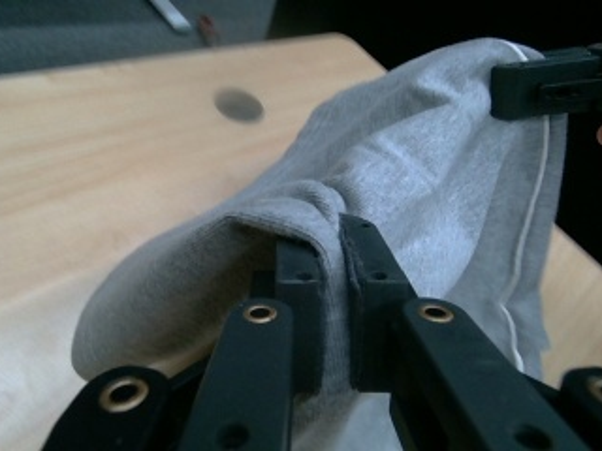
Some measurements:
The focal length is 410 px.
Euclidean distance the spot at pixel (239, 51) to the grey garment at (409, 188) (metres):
0.39
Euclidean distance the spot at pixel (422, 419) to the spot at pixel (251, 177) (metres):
0.30
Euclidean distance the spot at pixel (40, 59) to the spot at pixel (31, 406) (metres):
1.32
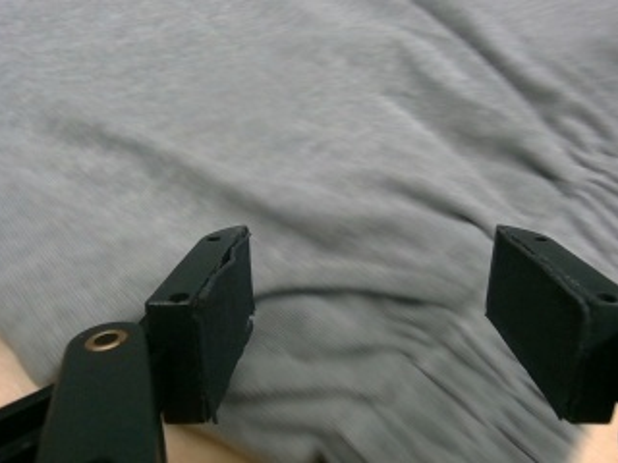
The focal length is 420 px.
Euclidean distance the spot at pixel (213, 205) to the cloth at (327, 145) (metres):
0.05
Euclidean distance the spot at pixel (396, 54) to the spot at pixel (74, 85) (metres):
0.14
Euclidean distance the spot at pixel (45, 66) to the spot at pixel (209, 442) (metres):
0.16
